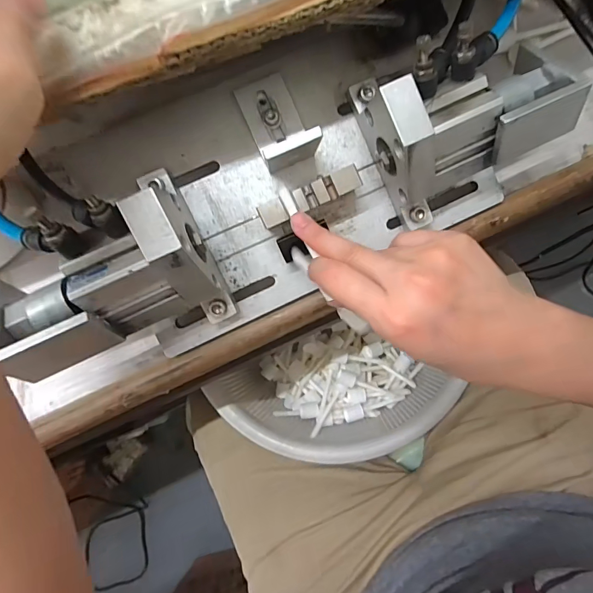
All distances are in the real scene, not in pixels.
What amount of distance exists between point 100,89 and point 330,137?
146 millimetres

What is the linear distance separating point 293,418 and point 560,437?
29.0cm

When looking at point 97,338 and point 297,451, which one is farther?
point 297,451

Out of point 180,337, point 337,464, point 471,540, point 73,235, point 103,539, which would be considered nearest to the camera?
point 73,235

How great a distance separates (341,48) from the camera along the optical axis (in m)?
0.265

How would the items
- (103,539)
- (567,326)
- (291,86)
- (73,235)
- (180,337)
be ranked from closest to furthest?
(567,326) → (73,235) → (291,86) → (180,337) → (103,539)

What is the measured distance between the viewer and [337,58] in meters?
0.266

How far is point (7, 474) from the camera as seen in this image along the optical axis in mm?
183

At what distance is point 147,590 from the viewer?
0.998 meters

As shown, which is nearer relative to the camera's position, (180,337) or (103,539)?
(180,337)

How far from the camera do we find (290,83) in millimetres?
267

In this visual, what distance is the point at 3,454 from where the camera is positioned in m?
0.181

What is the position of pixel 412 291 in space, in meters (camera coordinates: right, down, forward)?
(0.058, -0.004, 0.190)

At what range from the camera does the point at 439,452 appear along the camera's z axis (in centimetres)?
41.9

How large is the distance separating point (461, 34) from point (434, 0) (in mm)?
71

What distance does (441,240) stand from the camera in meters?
0.205

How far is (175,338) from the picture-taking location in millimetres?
295

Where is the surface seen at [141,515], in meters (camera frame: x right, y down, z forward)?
(-0.349, 0.498, 0.999)

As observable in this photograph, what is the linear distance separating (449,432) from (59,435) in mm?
354

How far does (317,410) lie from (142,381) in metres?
0.251

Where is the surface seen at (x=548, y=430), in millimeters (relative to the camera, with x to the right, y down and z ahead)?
(249, 129, 377)

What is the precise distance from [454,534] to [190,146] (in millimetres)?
371
